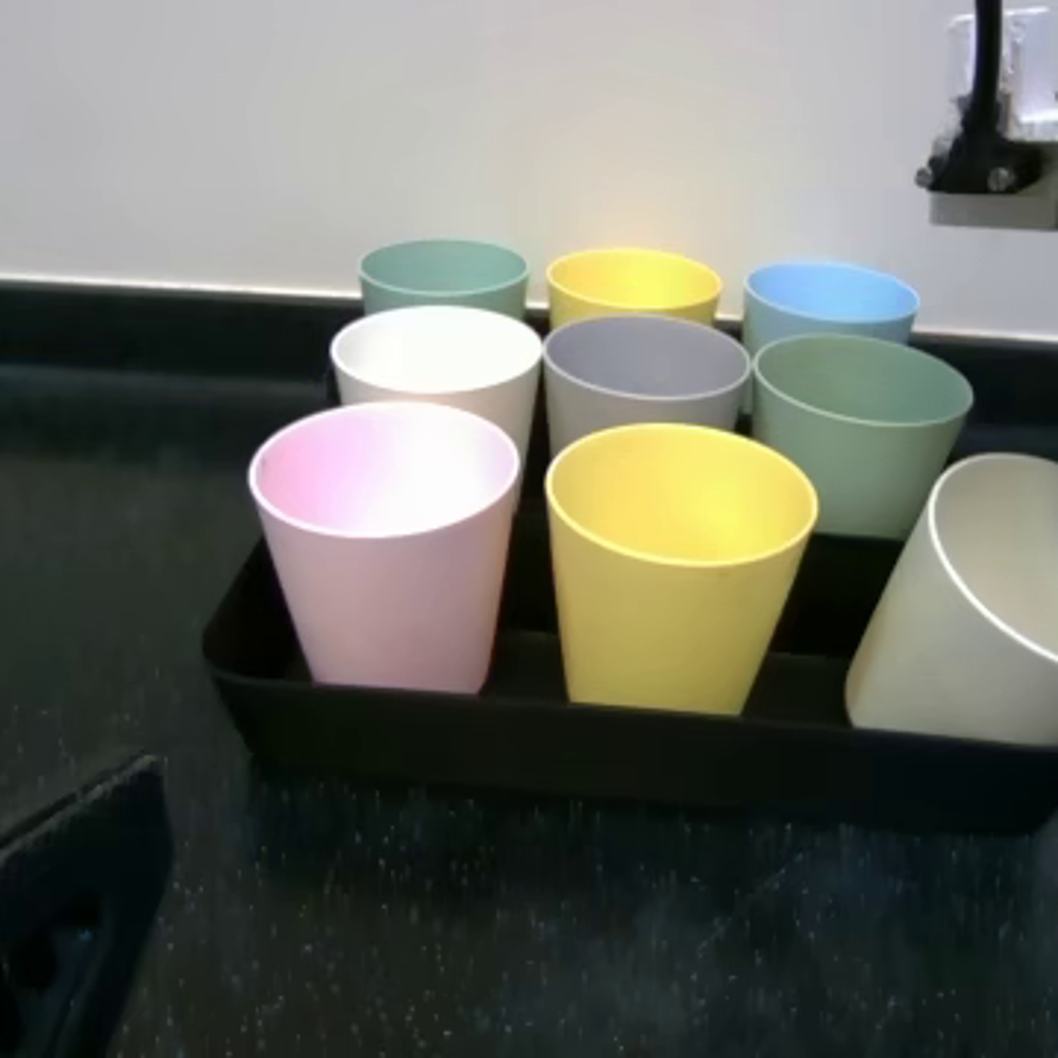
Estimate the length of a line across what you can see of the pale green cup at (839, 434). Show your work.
Physical size ~ 6.9 cm
Edges: (754, 427), (953, 444)
Size in pixels = sqrt((953 - 754)**2 + (444 - 427)**2) = 200 px
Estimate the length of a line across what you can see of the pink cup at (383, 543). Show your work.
Physical size ~ 6.5 cm
Edges: (266, 535), (504, 552)
Size in pixels = sqrt((504 - 266)**2 + (552 - 535)**2) = 239 px
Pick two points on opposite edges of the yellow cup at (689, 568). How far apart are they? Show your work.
Physical size ~ 6.6 cm
Edges: (552, 556), (792, 577)
Size in pixels = sqrt((792 - 552)**2 + (577 - 556)**2) = 241 px
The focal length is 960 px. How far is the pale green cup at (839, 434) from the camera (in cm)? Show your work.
Distance from the camera = focal length * physical size / size in pixels = 960 * 6.9 / 200 = 33.1 cm
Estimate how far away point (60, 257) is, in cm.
48.5
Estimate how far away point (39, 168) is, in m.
0.463
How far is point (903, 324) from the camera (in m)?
0.388
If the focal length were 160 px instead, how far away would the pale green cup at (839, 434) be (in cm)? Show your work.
Distance from the camera = focal length * physical size / size in pixels = 160 * 6.9 / 200 = 5.5 cm
